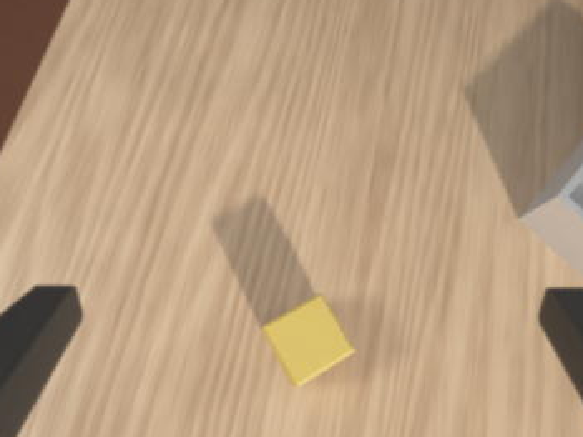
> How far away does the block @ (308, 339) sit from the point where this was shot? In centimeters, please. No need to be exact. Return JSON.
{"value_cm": 24}
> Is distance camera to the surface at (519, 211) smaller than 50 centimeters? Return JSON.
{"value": true}
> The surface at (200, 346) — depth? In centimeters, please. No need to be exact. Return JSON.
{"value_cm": 26}
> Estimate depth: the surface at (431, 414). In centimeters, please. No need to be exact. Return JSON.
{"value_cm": 26}
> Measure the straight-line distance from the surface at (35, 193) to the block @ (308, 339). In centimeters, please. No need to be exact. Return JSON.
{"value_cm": 16}
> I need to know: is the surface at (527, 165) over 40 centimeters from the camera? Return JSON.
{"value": false}
